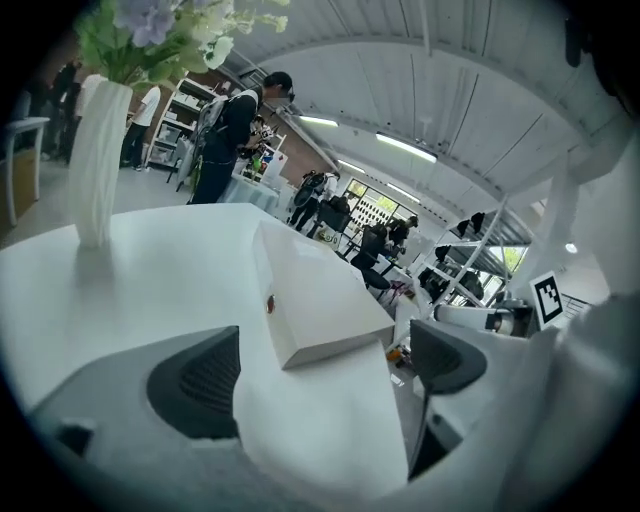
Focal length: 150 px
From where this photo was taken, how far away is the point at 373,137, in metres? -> 3.059 m
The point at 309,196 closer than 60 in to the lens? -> no
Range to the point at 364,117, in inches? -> 99.2 in
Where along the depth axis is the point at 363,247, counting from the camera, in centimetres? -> 208.6 cm
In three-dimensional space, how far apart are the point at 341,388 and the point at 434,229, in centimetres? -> 586.8 cm
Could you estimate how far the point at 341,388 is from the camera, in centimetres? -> 17.5 cm
